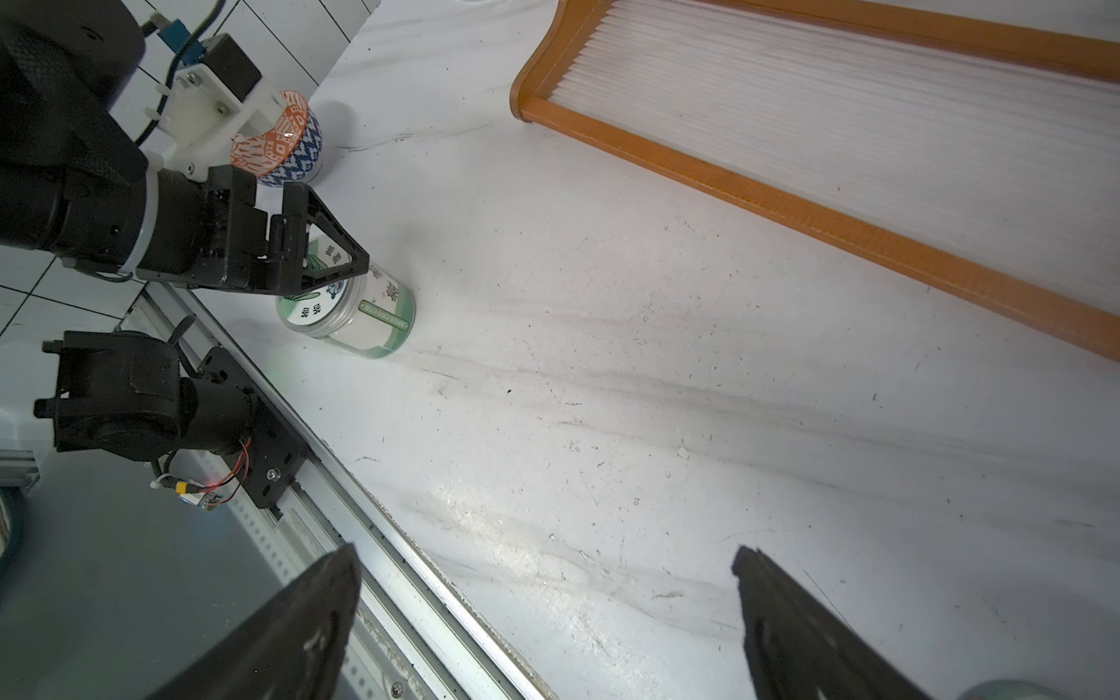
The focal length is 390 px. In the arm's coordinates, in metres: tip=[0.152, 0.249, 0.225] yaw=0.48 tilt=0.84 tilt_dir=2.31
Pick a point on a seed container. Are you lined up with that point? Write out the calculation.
Seed container: pixel (370, 327)
Going straight down, the gripper lands at: (627, 524)
Offset right in the picture: about -0.212 m
Offset up in the picture: about 0.151 m
Picture right, in the arm's axes = (cos(yaw), sin(yaw)) = (cos(0.48), sin(0.48)) = (0.887, 0.462)
Picture up, in the arm's axes = (-sin(yaw), cos(yaw)) = (-0.462, 0.887)
Move = offset right * picture right + offset up * picture up = -0.212 * (0.887, 0.462) + 0.151 * (-0.462, 0.887) = (-0.258, 0.036) m
New position = tip + move = (0.152, 0.249) + (-0.258, 0.036) = (-0.106, 0.285) m
Distance to move = sqrt((-0.258)^2 + 0.036^2) = 0.260 m
Lined up (within 0.02 m)? 0.260 >= 0.02, so no
